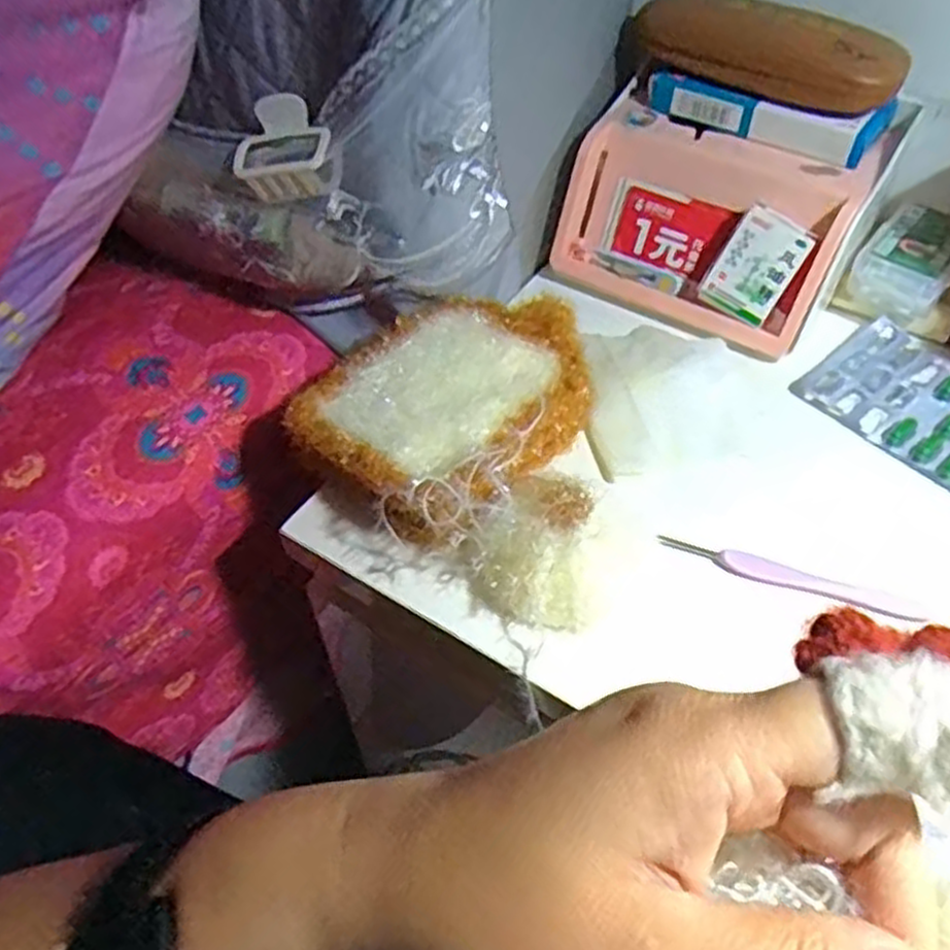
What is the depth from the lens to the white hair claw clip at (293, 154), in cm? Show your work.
Edges: (286, 92), (286, 202)
Actual size across the view ~ 5.6 cm
Size in pixels = 202 - 92 = 110 px
Focal length ~ 800 px
Distance = focal length * actual size / size in pixels = 800 * 5.6 / 110 = 40.7 cm
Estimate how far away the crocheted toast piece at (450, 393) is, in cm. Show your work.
Edges: (283, 419), (589, 419)
Actual size across the view ~ 16.0 cm
Size in pixels = 589 - 283 = 306 px
Distance = focal length * actual size / size in pixels = 800 * 16.0 / 306 = 41.8 cm
